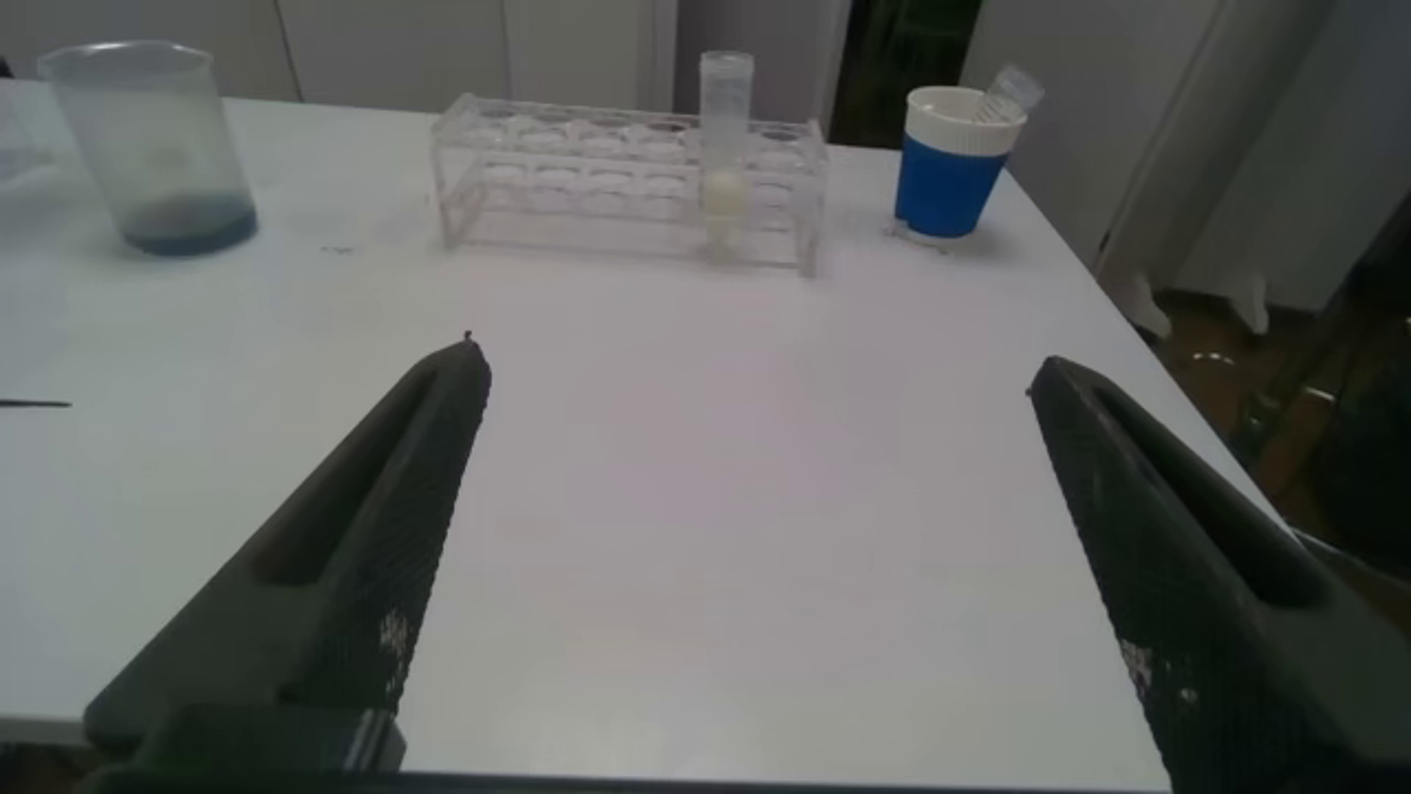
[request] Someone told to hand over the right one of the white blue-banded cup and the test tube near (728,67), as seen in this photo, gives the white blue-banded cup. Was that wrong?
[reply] no
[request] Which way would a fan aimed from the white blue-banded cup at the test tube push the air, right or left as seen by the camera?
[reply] left
